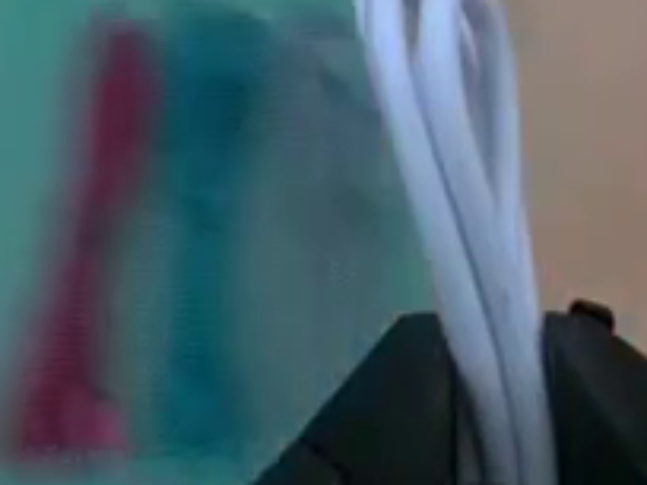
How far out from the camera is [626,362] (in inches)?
3.52

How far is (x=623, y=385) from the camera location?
84 millimetres

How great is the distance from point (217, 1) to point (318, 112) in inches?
2.58

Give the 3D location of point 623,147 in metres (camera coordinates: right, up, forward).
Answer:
(0.086, 0.027, 0.287)

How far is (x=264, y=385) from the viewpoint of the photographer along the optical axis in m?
0.266

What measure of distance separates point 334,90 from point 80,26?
0.323ft

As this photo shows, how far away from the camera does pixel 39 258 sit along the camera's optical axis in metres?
0.302

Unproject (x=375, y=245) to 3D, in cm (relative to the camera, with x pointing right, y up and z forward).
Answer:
(1.5, -0.1, 28.1)

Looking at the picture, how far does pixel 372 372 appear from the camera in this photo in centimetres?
8.9

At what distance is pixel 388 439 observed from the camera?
0.075m

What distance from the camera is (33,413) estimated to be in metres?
0.275

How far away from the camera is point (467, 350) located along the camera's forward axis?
0.102m

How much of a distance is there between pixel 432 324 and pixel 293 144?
208 mm

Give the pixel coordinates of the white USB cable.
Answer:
[461, 201]
